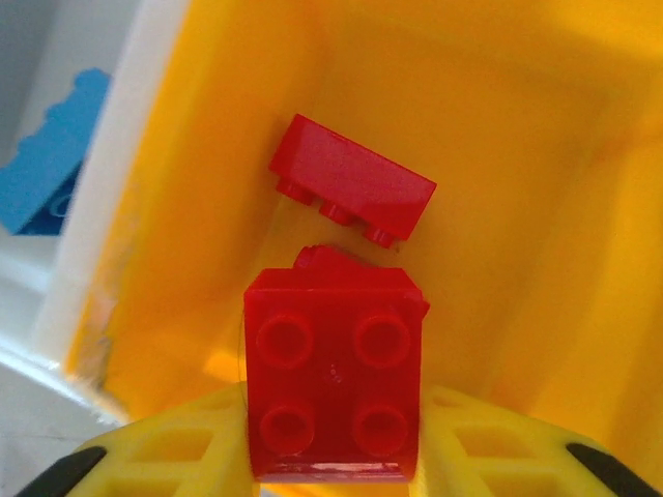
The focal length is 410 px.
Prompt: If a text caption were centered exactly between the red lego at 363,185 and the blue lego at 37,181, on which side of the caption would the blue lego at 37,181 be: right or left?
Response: Left.

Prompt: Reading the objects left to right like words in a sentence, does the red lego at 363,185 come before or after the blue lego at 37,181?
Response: After.

